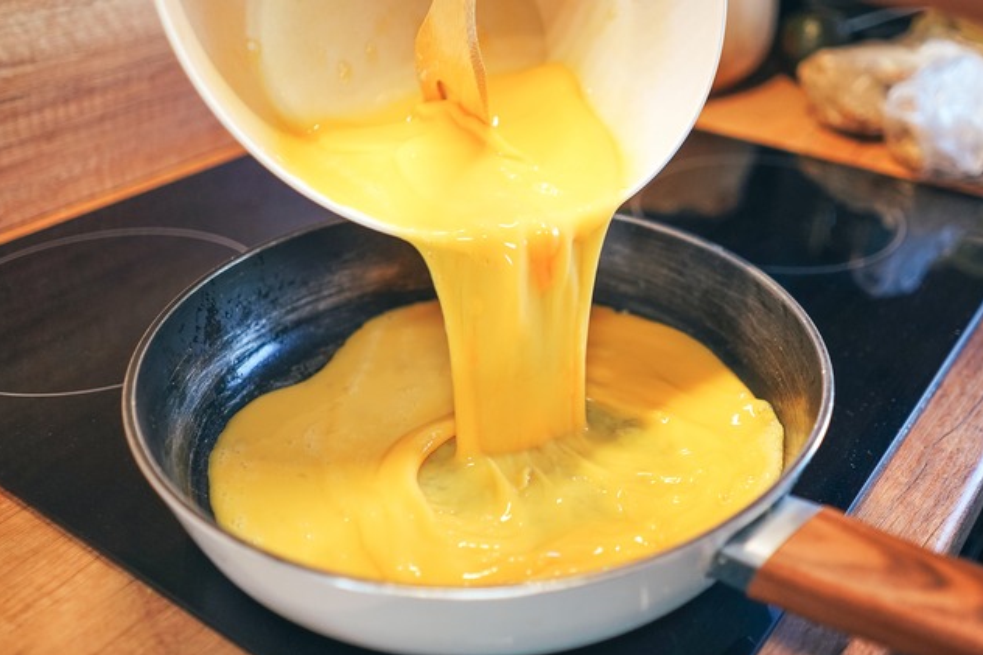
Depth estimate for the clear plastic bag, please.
81.4 centimetres
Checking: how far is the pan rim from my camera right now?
42.0 centimetres
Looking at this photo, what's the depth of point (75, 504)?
52.8 centimetres
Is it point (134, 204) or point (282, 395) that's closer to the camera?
Point (282, 395)
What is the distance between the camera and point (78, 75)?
73.1 centimetres
